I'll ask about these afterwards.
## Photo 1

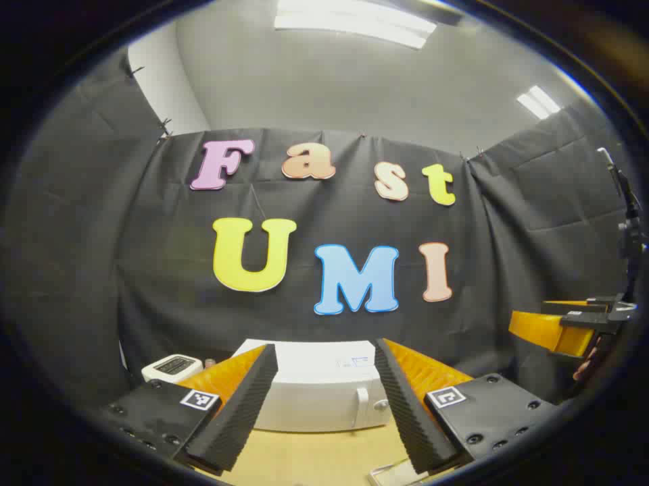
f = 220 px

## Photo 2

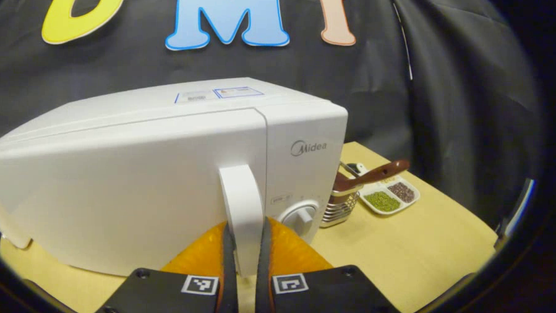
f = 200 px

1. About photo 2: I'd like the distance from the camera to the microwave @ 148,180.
Looks like 4.4 in.
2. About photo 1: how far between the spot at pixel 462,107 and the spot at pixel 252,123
That's roughly 99.7 in.
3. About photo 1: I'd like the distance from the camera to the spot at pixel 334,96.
Somewhere near 71.6 in.
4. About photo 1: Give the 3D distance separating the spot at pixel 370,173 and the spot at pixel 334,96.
Somewhere around 61.5 in.
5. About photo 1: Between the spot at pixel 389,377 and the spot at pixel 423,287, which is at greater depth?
The spot at pixel 423,287.
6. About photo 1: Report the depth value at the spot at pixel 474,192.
I'd say 43.7 in.
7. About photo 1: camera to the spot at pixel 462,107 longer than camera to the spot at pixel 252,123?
no
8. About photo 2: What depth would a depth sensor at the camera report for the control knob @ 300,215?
It's about 7.0 in away.
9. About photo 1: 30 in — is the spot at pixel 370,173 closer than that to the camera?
no
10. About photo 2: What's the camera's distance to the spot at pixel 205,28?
It's roughly 15.6 in from the lens.
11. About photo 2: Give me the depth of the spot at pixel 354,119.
Approximately 27.4 in.
